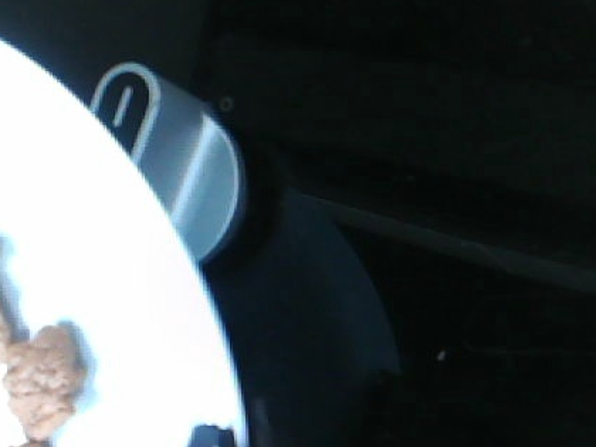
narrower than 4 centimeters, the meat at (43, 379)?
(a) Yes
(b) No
a
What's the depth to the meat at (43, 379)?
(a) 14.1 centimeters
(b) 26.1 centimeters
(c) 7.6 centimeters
a
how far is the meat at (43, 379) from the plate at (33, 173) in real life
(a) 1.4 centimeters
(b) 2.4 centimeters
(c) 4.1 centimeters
c
